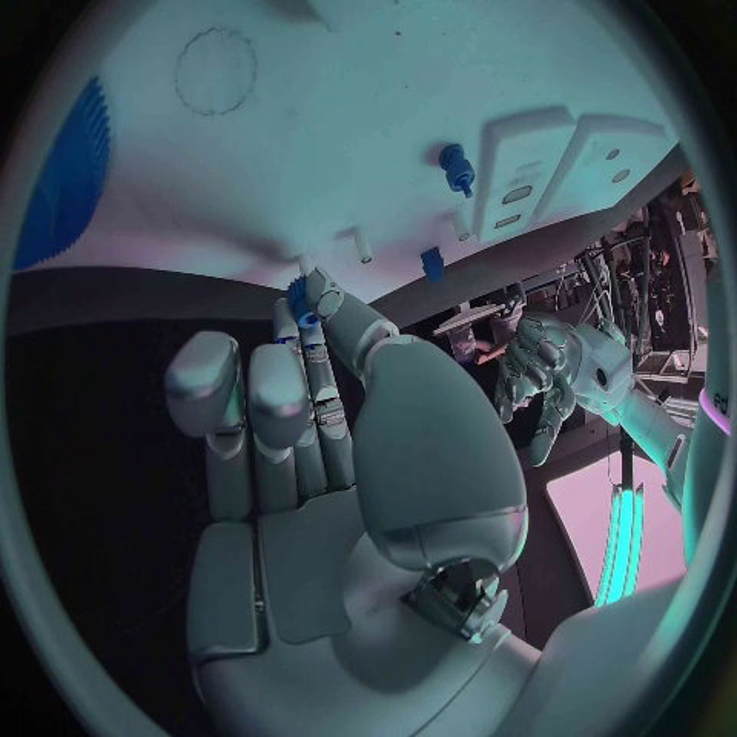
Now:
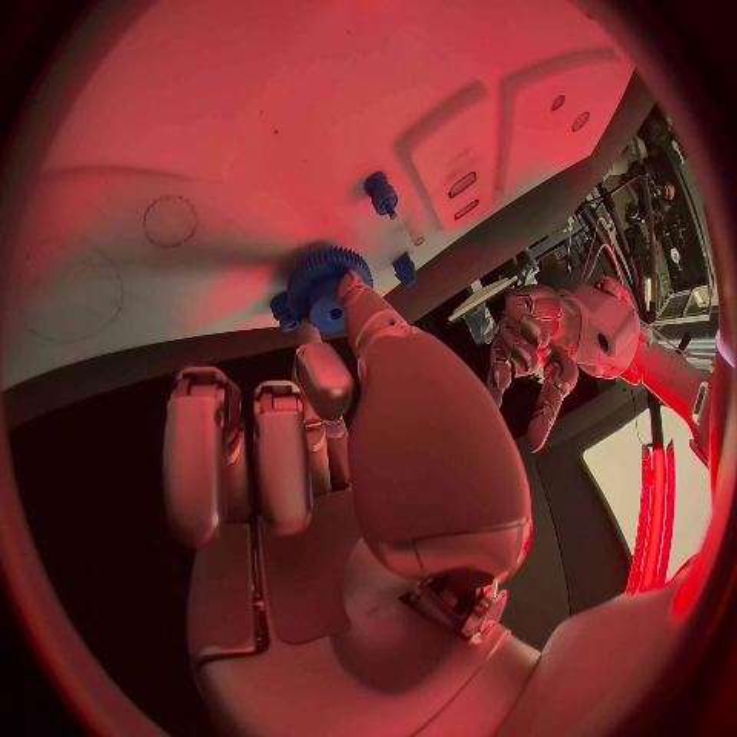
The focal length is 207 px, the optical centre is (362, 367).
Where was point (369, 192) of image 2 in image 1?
[443, 164]
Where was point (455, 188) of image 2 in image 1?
[510, 195]
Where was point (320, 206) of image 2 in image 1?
[392, 152]
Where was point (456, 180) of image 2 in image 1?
[515, 188]
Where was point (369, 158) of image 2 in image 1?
[457, 127]
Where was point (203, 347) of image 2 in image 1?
[192, 295]
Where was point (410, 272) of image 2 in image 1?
[439, 268]
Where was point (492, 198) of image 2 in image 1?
[529, 219]
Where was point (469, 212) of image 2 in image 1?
[508, 225]
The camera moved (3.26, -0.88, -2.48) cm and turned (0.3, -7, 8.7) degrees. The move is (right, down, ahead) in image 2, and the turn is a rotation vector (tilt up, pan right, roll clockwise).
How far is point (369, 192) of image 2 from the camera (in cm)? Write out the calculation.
In image 1: (443, 164)
Lens distortion: too large to triangulate
Estimated depth ≈ 9.7 cm
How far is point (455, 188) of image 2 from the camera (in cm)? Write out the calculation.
In image 1: (510, 195)
Lens distortion: too large to triangulate
Estimated depth ≈ 11.3 cm
